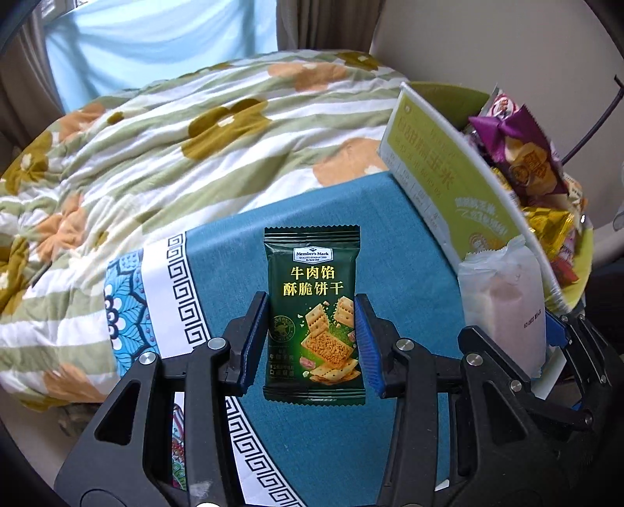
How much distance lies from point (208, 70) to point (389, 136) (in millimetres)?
920

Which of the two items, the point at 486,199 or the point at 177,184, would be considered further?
the point at 177,184

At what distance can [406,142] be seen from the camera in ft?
0.828

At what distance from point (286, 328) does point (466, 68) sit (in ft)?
3.678

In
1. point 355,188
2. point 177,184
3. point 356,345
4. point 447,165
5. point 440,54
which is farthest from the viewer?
point 440,54

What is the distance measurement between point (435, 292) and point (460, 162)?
14.5cm

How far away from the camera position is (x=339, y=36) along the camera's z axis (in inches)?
39.42

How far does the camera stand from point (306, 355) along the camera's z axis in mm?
109

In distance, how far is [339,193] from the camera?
30.2 centimetres

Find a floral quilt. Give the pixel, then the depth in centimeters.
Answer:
[156, 156], 54.1 centimeters

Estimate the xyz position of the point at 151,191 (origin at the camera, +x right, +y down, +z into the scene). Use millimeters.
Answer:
(-390, -116, 483)

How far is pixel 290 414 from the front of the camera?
0.587 ft

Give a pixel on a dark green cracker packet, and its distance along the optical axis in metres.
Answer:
(314, 312), 0.120 metres

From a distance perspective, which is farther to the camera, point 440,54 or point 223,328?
point 440,54

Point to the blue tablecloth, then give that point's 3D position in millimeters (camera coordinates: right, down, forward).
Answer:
(390, 242), at (91, 4, 271)

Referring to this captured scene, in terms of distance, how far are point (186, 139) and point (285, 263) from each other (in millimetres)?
635

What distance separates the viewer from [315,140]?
572 millimetres

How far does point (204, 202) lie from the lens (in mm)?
464

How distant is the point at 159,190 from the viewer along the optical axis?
486mm

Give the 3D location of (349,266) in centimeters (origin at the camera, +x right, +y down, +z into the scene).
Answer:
(2.1, 1.5, 13.1)
